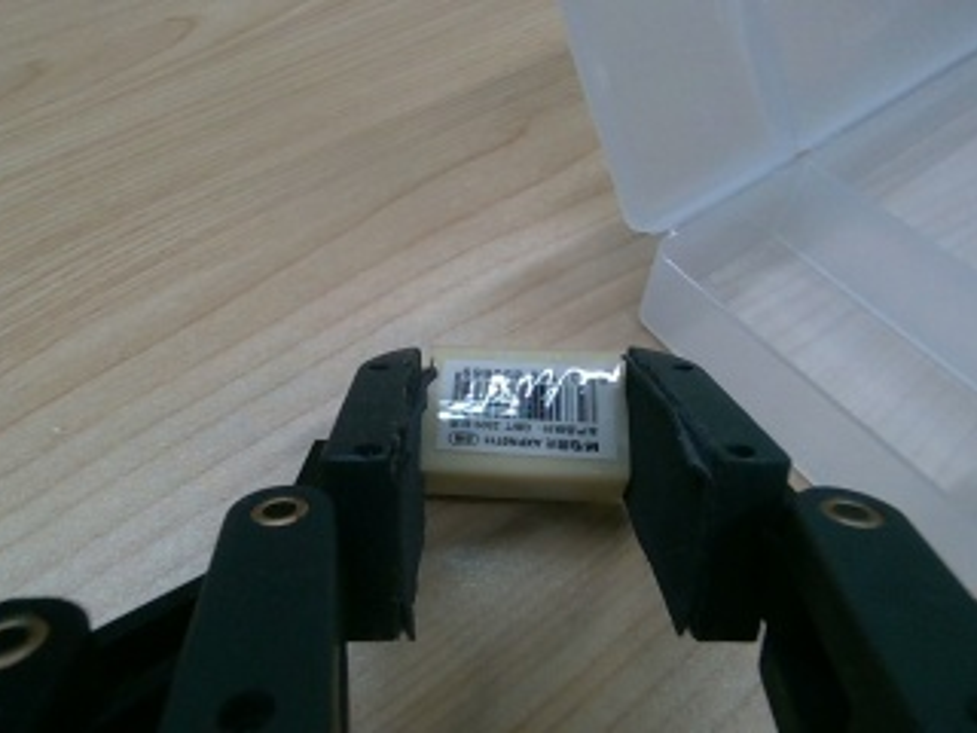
Between the barcode label near (x=517, y=407) and the box near (x=917, y=145), the lens is nearest to the barcode label.
As the crow flies, the box near (x=917, y=145) to the barcode label near (x=517, y=407) is 14cm.
